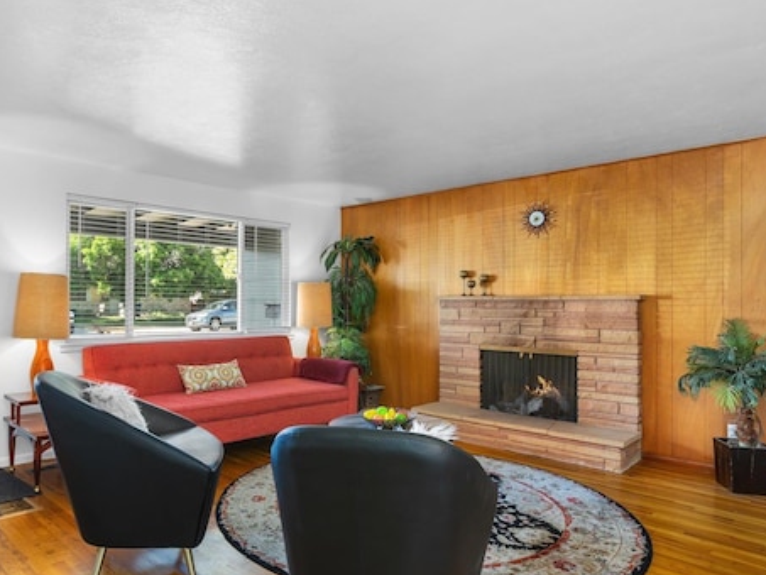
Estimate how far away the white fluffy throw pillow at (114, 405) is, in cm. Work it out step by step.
Edges: (83, 392), (147, 425)
True span ≈ 35.2 cm
Span in pixels = √((147 - 83)² + (425 - 392)²) = 72 px
Focal length ≈ 550 px
Distance = focal length · true span / span in pixels = 550 · 35.2 / 72 = 268.9 cm
